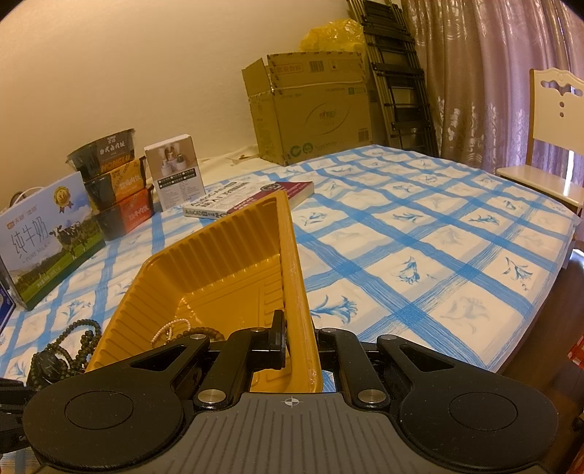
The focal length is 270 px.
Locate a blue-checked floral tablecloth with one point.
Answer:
(419,233)

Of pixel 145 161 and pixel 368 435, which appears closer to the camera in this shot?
pixel 368 435

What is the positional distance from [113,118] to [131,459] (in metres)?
1.392

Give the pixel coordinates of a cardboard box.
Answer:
(310, 106)

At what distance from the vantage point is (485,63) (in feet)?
3.035

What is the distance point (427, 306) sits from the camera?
0.261 metres

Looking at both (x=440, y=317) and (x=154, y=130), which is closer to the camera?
(x=440, y=317)

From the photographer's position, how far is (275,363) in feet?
0.304

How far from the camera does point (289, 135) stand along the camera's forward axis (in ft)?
2.859

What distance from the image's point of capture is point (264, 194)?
59.6 cm

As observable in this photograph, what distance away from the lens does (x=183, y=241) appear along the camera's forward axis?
33.7cm

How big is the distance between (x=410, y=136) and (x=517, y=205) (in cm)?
134.4

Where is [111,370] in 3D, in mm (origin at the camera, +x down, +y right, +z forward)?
(31, -47, 56)

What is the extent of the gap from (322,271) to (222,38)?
52.65 inches

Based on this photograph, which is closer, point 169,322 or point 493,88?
point 169,322

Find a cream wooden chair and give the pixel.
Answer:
(554, 120)

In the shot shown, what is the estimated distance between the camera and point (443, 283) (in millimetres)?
287

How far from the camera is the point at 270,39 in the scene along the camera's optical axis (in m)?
1.113

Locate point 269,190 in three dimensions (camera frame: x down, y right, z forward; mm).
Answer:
(-143, -50, 620)

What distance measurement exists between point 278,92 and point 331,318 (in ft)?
2.568
